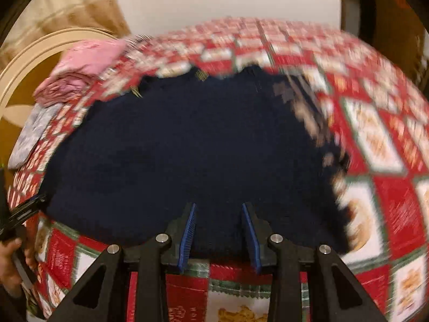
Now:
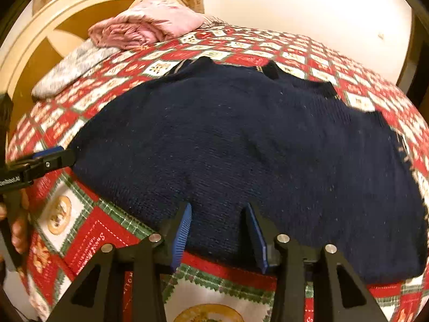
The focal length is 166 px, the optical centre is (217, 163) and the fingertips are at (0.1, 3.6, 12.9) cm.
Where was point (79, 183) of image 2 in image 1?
[57, 221]
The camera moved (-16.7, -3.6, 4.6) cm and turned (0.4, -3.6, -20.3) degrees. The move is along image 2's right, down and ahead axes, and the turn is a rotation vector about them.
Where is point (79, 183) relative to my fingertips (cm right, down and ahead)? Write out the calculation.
Match in image 1: (57, 221)
Lens distortion: too large to triangulate
Depth ≈ 14.2 cm
Right of the camera ≈ -16.0 cm
Down from the camera ≈ 2.3 cm
Offset = (right, down, depth) - fingertips = (-16.0, 2.3, 14.2) - (0.1, 3.6, 12.9) = (-16.1, -1.3, 1.3) cm
Between the fingers? no
